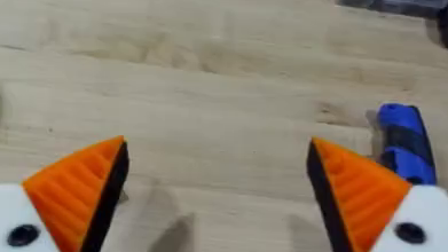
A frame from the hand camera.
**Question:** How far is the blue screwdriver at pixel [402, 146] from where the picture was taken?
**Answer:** 0.438 metres

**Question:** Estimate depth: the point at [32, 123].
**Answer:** 0.438 metres

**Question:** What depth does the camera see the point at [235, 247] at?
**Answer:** 0.416 metres

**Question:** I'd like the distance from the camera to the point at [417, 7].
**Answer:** 0.518 metres

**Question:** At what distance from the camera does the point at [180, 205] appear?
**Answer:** 0.424 metres

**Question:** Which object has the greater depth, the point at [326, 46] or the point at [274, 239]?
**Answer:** the point at [326, 46]

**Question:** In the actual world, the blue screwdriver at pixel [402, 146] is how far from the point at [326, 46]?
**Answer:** 0.150 metres

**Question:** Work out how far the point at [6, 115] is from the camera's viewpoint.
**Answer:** 0.438 metres

